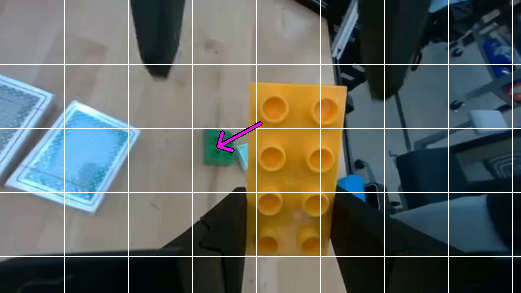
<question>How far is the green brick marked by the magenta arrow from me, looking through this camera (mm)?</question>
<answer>312 millimetres.</answer>
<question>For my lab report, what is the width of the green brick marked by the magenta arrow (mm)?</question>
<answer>36 millimetres.</answer>
